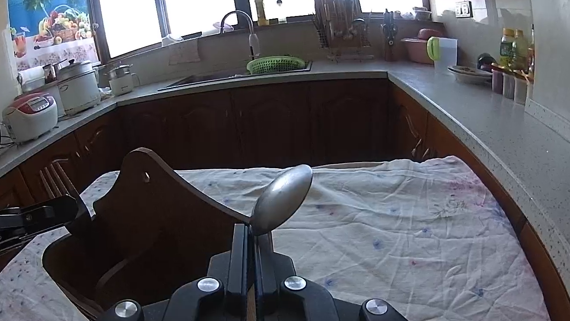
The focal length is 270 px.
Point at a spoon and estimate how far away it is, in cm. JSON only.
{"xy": [285, 194], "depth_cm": 10.5}
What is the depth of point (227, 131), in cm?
128.7
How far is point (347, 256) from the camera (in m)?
0.266
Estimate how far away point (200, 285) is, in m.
0.078
